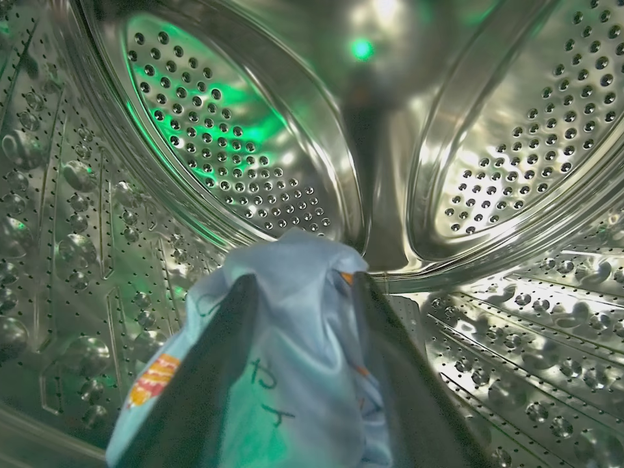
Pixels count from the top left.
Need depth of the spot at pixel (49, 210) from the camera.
roughly 23.6 centimetres
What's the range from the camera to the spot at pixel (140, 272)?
roughly 28.8 centimetres
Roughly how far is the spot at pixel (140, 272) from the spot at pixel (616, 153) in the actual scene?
roughly 44.2 centimetres
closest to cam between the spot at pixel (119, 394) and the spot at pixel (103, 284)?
the spot at pixel (119, 394)
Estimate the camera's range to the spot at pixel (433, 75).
roughly 24.4 centimetres
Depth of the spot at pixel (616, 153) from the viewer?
roughly 26.9 centimetres
